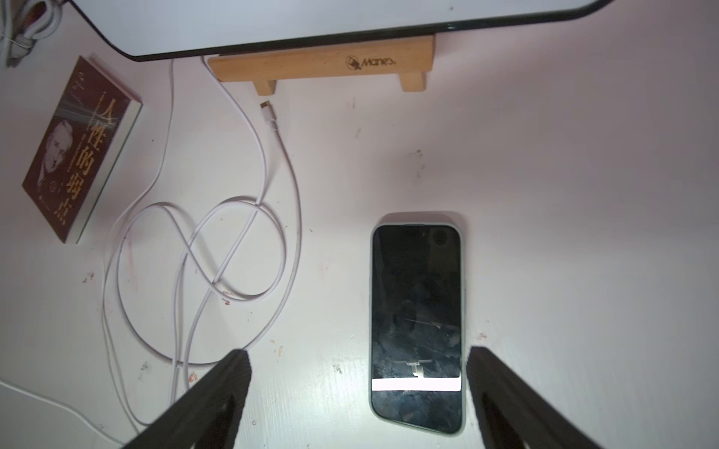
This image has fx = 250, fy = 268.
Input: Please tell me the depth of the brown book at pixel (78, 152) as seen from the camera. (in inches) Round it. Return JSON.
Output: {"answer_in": 14}
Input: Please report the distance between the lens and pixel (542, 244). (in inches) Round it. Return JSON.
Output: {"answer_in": 7}
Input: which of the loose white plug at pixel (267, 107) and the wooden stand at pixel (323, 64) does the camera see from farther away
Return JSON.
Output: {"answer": "loose white plug"}
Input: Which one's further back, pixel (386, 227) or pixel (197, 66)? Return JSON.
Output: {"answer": "pixel (197, 66)"}
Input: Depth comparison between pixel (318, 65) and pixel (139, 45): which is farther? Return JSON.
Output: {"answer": "pixel (139, 45)"}
